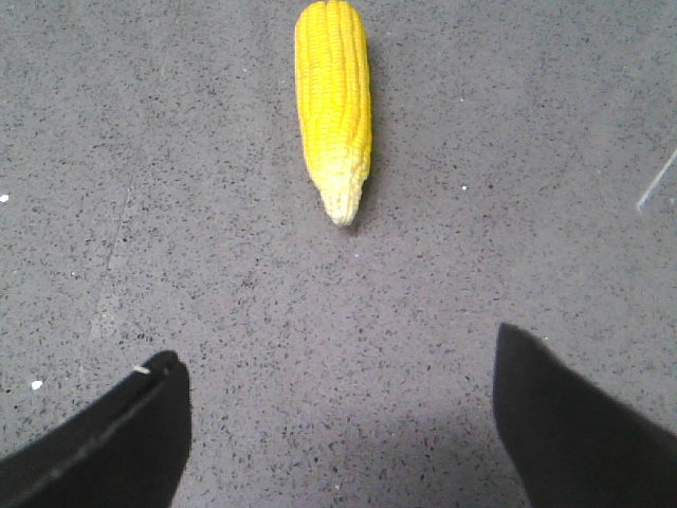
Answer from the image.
Who's closer to the camera, point (240, 48) or point (396, 192)?
(A) point (240, 48)
(B) point (396, 192)
B

Looking at this photo, what's the depth of point (130, 201)?
(A) 337 mm
(B) 229 mm
A

Q: distance between point (489, 137) and point (88, 50)?
(A) 156 mm
(B) 316 mm
B

What's the depth of point (119, 144) in this frame?
(A) 172 mm
(B) 1601 mm
(C) 761 mm
(D) 362 mm
D

How far is it from point (281, 186) over to point (240, 48)?
(A) 71 mm
(B) 144 mm
B

